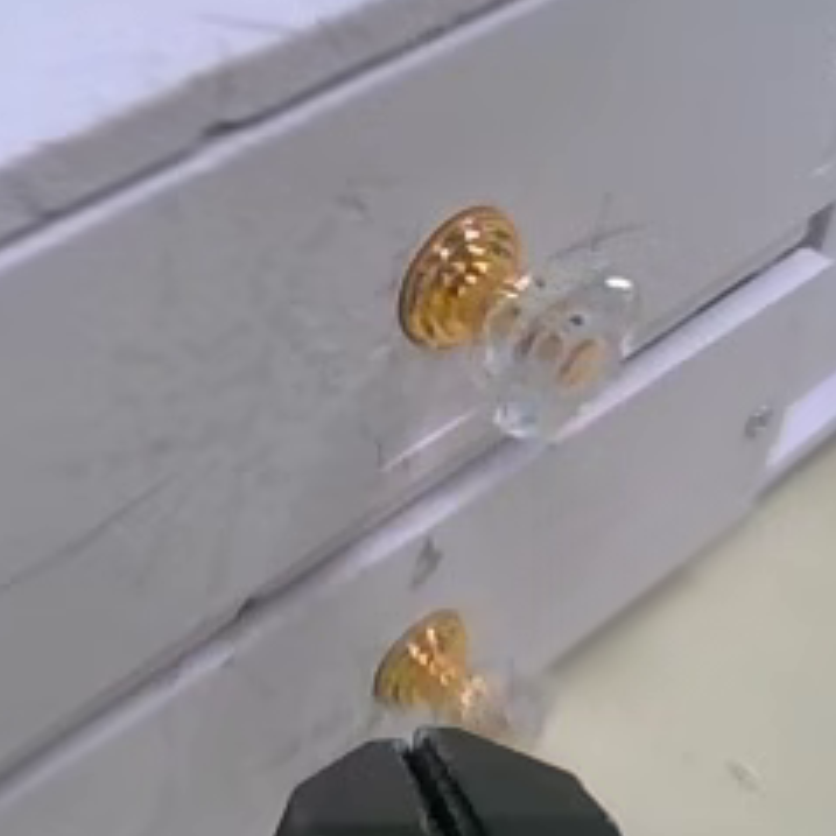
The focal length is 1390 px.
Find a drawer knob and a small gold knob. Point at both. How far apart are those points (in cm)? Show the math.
Drawer knob: at (424, 676), depth ≈ 16.2 cm
Small gold knob: at (466, 264), depth ≈ 12.3 cm
Gap across the image ≈ 3.8 cm
Depth gap = 16.2 - 12.3 = 3.9 cm
Straight-line distance = √(gap across the image² + depth gap²) = √(3.8² + 3.9²) = 5.4 cm
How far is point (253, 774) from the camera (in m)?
0.154
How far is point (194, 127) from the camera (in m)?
0.098
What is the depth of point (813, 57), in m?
0.146
